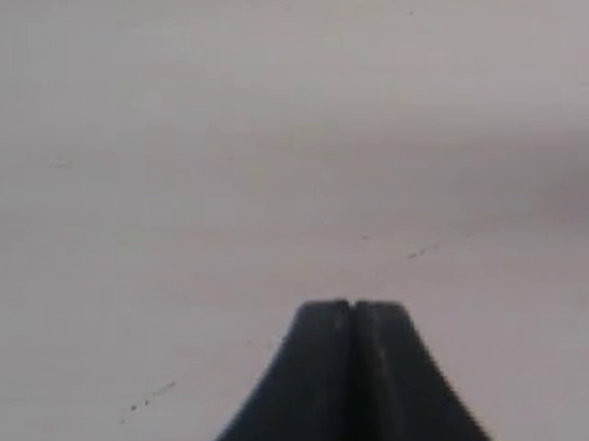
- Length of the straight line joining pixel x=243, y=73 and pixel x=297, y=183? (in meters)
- Approximately 0.102 meters
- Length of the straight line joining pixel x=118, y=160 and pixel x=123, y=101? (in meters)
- Approximately 0.052 meters
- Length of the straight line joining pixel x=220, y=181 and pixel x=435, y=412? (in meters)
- Approximately 0.340 meters
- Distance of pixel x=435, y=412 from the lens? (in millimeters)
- Approximately 90 millimeters
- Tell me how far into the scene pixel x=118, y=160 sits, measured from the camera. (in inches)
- Approximately 17.5 inches
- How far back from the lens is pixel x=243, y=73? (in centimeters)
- Approximately 49.3 centimeters
